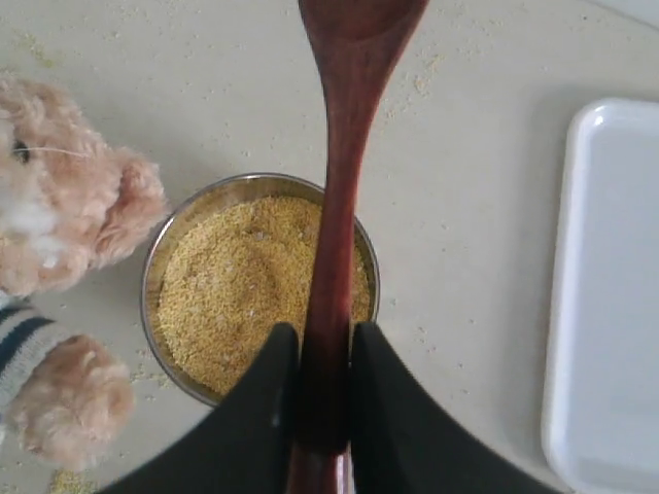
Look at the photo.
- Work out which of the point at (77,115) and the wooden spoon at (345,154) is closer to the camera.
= wooden spoon at (345,154)
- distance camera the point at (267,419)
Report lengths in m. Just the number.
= 0.077
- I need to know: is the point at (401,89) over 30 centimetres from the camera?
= Yes
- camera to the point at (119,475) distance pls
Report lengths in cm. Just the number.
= 33.5
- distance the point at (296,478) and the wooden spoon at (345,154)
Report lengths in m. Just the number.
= 0.067
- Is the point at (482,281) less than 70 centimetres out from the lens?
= Yes
